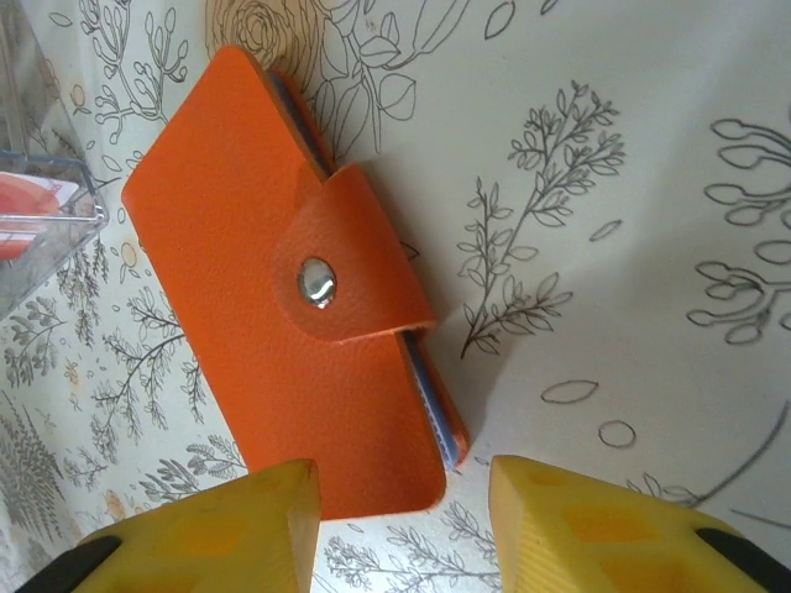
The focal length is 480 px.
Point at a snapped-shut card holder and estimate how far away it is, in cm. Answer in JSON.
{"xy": [247, 284], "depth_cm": 11.2}
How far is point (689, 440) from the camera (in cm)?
8.3
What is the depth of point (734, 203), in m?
0.071
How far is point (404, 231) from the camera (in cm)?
10.4
